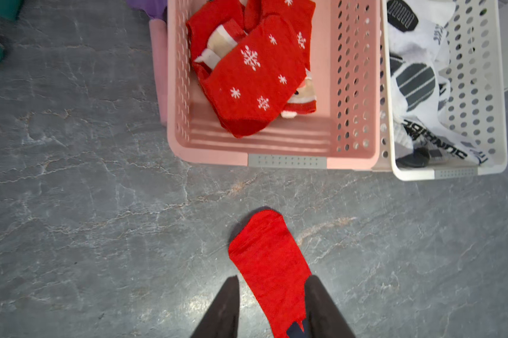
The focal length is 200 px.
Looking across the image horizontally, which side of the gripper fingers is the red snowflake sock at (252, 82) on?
left
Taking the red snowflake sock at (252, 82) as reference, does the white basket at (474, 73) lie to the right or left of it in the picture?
right
